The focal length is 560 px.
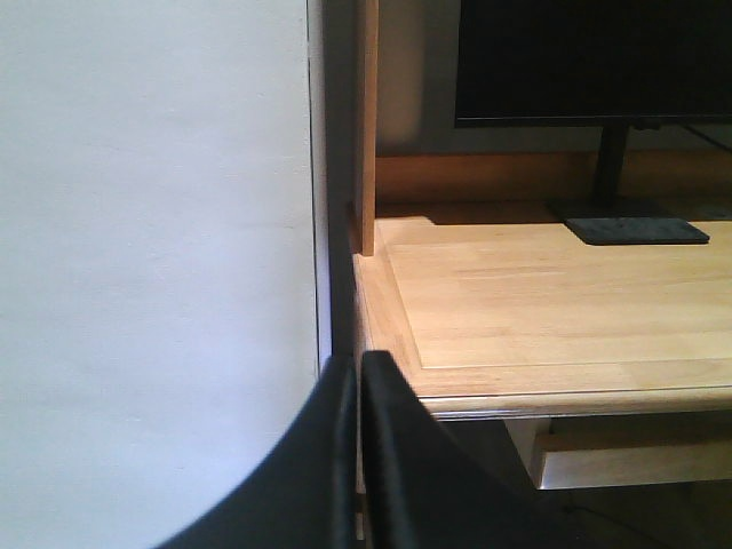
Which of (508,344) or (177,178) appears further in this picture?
(177,178)

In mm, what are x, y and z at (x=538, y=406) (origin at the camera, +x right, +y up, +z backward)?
(154, -131, -475)

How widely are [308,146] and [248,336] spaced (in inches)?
10.98

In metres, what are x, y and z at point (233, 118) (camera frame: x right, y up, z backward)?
(-0.141, 0.155, -0.666)

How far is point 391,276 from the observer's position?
2.267ft

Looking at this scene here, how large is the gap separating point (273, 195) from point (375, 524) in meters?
0.643

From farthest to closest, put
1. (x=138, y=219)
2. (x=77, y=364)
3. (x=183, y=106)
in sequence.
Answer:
1. (x=77, y=364)
2. (x=138, y=219)
3. (x=183, y=106)

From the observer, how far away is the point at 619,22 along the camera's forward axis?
73.7cm

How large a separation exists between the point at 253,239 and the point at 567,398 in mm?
421

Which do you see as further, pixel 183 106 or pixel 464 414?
pixel 183 106

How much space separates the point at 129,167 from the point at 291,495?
2.230 feet

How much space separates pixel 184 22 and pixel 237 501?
2.115 feet

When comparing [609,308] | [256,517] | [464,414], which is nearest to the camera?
[256,517]

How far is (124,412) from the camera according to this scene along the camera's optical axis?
81.8cm

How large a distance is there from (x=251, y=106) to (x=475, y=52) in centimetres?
29.6

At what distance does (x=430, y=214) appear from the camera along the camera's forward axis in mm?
897

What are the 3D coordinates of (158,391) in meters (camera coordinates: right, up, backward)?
(-0.278, -0.201, -0.808)

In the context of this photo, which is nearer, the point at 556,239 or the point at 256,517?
the point at 256,517

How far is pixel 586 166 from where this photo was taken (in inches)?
37.12

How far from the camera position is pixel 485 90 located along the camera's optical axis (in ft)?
2.459

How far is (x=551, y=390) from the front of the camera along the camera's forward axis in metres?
0.483

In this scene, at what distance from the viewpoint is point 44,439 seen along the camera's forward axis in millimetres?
829

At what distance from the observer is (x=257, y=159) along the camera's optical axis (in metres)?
0.687
